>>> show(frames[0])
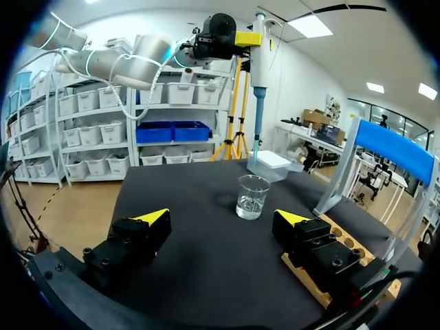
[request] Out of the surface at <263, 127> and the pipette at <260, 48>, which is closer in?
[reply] pipette at <260, 48>
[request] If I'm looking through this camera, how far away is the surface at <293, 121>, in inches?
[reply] 83.9
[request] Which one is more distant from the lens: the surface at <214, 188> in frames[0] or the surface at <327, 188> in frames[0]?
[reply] surface at <214, 188> in frames[0]
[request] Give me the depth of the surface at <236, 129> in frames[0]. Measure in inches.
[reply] 94.3
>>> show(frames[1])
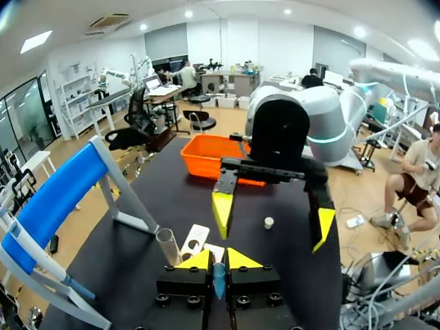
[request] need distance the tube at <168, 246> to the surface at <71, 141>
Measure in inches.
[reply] 182.6
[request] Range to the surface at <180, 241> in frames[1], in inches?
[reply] 15.3
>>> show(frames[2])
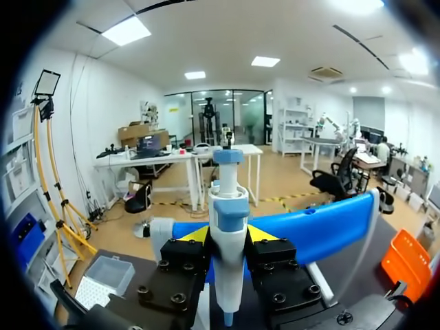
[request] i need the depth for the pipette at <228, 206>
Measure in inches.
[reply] 3.3
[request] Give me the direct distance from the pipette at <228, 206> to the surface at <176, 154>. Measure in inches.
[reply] 65.8
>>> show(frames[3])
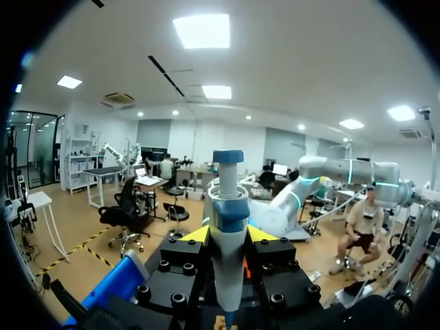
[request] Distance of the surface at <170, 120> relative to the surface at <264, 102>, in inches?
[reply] 137.1
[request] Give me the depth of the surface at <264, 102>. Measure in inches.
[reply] 123.9
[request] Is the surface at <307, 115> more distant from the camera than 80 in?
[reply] yes
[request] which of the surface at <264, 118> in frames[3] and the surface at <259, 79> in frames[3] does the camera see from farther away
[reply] surface at <264, 118> in frames[3]
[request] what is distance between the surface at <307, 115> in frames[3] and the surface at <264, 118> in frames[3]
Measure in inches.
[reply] 51.6
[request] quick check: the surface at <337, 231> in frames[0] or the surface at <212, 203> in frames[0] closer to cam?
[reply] surface at <337, 231> in frames[0]
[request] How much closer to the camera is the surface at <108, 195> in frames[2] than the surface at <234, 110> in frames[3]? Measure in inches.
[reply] 71.3
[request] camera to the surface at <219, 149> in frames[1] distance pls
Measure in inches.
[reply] 25.8
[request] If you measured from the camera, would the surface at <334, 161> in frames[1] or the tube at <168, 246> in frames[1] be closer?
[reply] tube at <168, 246> in frames[1]
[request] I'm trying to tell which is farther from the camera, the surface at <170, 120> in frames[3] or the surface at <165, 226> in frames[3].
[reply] surface at <170, 120> in frames[3]
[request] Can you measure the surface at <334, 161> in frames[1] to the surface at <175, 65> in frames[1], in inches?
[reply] 229.6
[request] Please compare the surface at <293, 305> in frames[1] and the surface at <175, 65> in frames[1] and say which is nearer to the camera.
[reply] surface at <293, 305> in frames[1]
